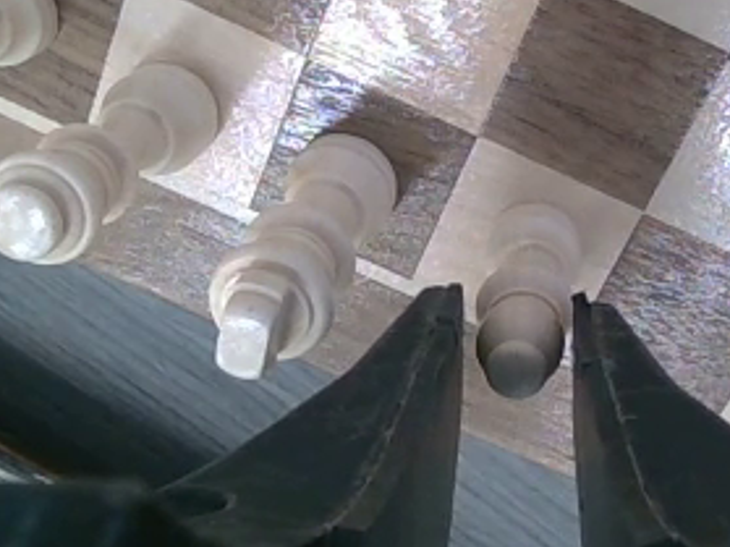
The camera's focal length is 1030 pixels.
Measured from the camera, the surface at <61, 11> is 6.9 inches away.
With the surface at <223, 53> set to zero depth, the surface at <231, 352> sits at -1.6 inches.
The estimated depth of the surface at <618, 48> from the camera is 6.1 inches.
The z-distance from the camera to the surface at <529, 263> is 6.5 inches.
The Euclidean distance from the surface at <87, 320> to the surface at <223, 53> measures 3.3 inches.
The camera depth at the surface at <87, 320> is 9.1 inches.
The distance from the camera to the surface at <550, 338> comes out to 5.5 inches.
